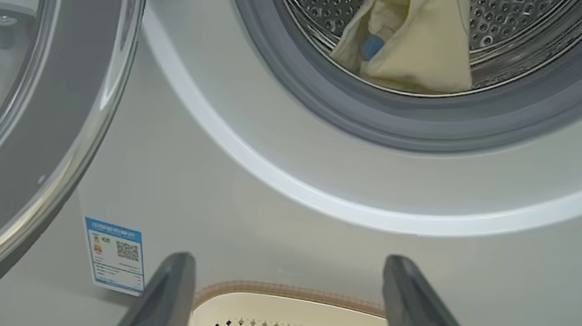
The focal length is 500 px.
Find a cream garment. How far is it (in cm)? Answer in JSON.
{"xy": [415, 7], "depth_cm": 44.9}
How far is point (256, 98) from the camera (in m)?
0.431
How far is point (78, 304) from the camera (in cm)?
63.2
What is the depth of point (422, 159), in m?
0.436
